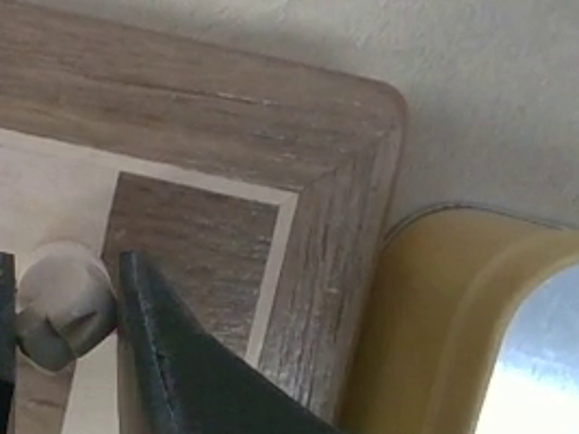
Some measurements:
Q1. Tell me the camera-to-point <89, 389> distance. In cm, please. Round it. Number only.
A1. 18

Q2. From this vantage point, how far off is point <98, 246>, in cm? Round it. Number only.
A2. 17

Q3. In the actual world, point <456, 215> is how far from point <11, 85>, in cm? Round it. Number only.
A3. 10

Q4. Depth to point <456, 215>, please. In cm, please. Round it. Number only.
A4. 21

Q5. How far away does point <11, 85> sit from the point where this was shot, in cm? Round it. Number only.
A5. 17

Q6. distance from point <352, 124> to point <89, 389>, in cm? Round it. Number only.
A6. 7

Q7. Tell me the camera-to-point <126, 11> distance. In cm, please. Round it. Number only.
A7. 19

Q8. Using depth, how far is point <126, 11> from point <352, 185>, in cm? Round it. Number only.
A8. 6

